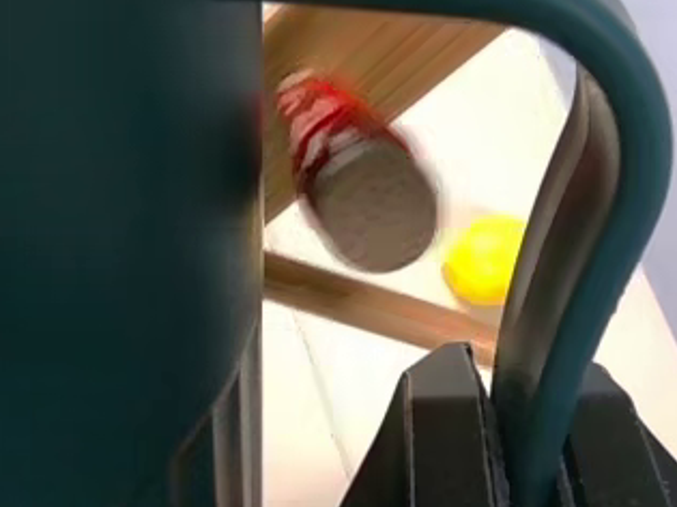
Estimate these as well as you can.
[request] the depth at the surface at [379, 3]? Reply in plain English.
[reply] The camera is 5.8 centimeters from the surface at [379, 3].
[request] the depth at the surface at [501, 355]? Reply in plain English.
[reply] The camera is 7.5 centimeters from the surface at [501, 355].
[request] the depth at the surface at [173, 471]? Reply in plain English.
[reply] The camera is 6.8 centimeters from the surface at [173, 471].
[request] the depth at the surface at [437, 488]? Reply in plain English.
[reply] The camera is 6.6 centimeters from the surface at [437, 488].
